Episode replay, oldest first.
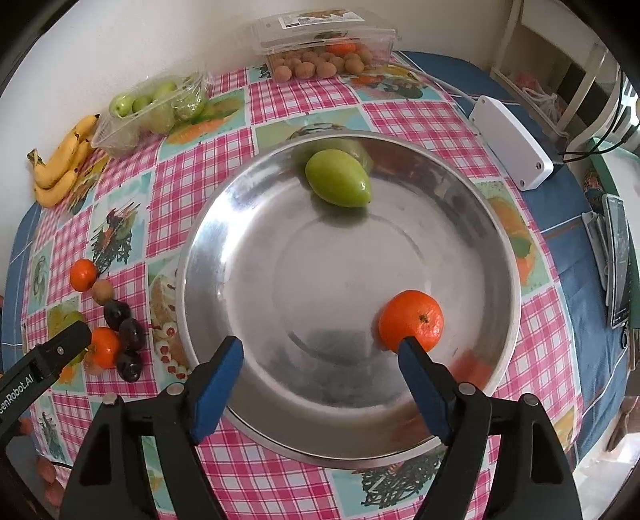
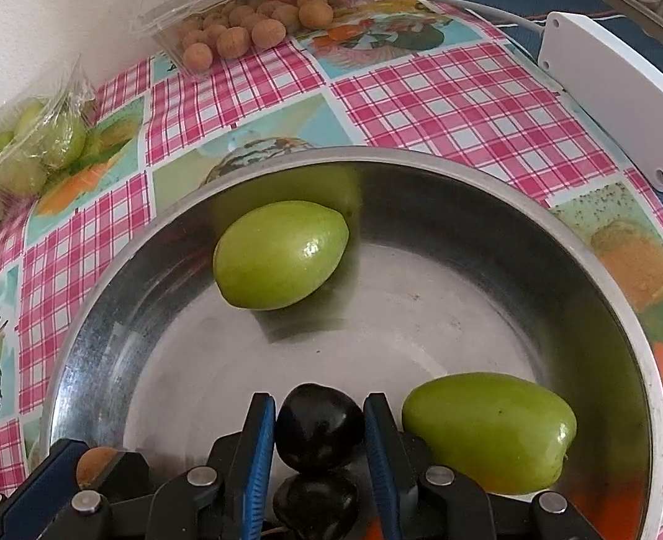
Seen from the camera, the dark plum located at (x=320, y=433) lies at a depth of 0.107 m.
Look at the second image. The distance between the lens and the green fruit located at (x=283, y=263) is 0.132 m.
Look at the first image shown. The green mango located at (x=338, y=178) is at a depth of 0.163 m.
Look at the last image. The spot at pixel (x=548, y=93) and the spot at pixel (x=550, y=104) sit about 0.011 m from each other.
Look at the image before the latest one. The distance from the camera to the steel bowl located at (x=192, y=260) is 0.151 m.
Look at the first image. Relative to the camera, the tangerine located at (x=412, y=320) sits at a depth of 0.127 m.
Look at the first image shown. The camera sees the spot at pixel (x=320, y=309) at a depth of 0.167 m.
